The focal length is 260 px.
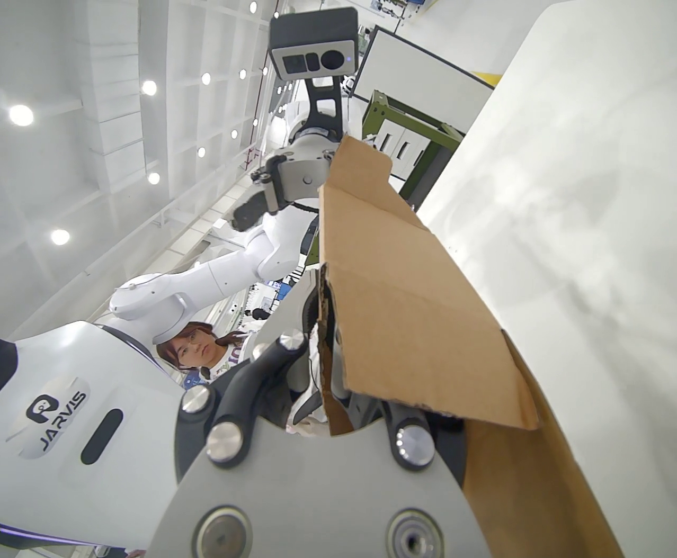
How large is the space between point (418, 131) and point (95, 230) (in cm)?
503.6

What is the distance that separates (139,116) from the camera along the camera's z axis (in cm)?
348.4

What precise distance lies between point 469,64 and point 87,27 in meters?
4.307

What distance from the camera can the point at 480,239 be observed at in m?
0.338

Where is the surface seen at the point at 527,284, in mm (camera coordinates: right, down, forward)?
(194, 4, 252)

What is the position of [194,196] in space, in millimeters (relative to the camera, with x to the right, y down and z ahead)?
(-3083, -1787, 5159)

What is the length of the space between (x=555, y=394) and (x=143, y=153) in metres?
5.550

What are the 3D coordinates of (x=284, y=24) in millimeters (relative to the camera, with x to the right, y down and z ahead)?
(-39, -185, 160)

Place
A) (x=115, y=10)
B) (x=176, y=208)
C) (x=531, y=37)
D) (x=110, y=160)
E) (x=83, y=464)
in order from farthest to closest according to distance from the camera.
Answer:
(x=176, y=208)
(x=110, y=160)
(x=115, y=10)
(x=531, y=37)
(x=83, y=464)

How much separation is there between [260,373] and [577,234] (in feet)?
0.933

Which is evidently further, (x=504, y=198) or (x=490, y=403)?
(x=504, y=198)

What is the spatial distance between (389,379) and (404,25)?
233.57 inches

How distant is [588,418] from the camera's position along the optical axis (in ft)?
0.558

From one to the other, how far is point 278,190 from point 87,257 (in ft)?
17.200

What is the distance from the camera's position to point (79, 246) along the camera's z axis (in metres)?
3.504

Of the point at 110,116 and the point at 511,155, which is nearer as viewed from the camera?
the point at 511,155

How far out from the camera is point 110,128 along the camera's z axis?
3210mm

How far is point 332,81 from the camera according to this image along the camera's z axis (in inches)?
9.22

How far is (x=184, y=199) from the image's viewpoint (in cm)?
495.6

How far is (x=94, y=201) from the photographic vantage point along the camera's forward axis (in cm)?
345.7

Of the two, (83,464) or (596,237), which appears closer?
(596,237)

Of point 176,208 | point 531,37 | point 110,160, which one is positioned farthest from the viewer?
point 176,208

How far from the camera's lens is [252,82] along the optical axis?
5114mm
